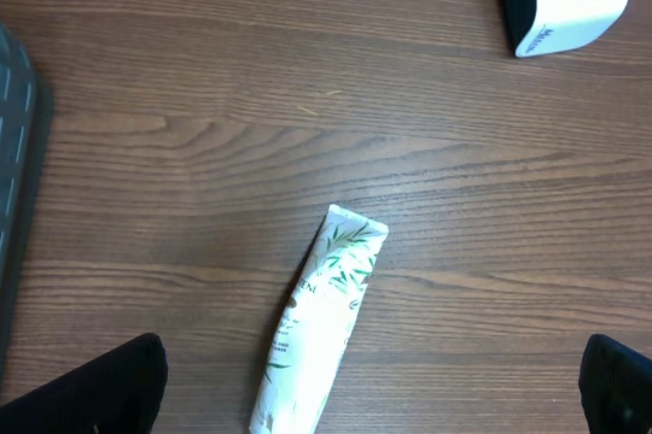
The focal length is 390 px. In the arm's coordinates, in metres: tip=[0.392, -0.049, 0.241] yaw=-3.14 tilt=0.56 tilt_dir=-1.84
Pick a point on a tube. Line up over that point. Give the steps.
Tube: pixel (319, 318)
Spot straight below the gripper: (321, 284)
Error right in the image ≈ -0.001 m
Error up in the image ≈ -0.026 m
Image right, in the arm's axes = (cos(yaw), sin(yaw)) = (cos(-3.14), sin(-3.14)) = (-1.000, -0.002)
Image up, in the arm's axes = (-sin(yaw), cos(yaw)) = (0.002, -1.000)
Move = error right * image right + error up * image up = -0.001 * (-1.000, -0.002) + (-0.026) * (0.002, -1.000) = (0.001, 0.026) m
Target = tip + move = (0.392, -0.049) + (0.001, 0.026) = (0.393, -0.023) m
Length of the move = sqrt(0.001^2 + 0.026^2) = 0.026 m
Lined up before moving (within 0.02 m)? 0.026 >= 0.02, so no
